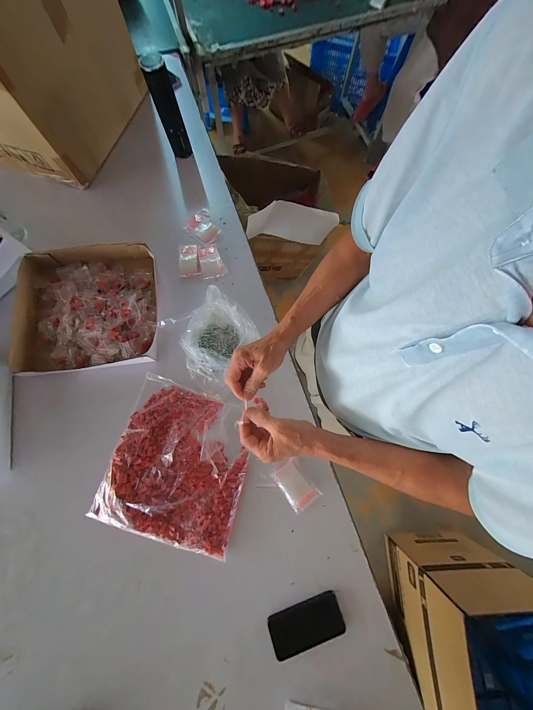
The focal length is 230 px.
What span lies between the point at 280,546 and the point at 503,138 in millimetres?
731

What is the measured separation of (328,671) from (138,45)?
2.176 metres

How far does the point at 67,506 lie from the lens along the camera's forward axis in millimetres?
653

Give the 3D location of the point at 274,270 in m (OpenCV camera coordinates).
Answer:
(0.046, -0.495, 1.361)

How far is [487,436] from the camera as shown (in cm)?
20.9

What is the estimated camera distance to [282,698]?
0.482 m

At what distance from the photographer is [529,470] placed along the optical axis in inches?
7.81

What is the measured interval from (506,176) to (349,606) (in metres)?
0.770

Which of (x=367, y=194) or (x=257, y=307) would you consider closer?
(x=367, y=194)

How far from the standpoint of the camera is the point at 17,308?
2.230 feet

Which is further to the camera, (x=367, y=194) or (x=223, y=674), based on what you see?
(x=223, y=674)

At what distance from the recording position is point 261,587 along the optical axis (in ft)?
1.722

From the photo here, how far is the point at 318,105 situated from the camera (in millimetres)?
1893

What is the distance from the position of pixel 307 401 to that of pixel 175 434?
347mm

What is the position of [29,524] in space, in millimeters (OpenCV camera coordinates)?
(-608, 435, 598)

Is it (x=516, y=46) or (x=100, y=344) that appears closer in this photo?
(x=516, y=46)

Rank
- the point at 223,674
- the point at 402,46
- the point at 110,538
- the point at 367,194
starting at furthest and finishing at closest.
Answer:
the point at 402,46 → the point at 110,538 → the point at 223,674 → the point at 367,194

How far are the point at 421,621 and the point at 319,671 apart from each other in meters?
0.774

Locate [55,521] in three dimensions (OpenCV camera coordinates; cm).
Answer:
(-56.5, 44.6, 62.3)

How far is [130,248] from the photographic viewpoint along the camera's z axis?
2.265ft

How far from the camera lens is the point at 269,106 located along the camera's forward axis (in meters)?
1.670

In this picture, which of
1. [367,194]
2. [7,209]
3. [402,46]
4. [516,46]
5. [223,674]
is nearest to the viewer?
[516,46]

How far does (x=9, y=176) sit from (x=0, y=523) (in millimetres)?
1114
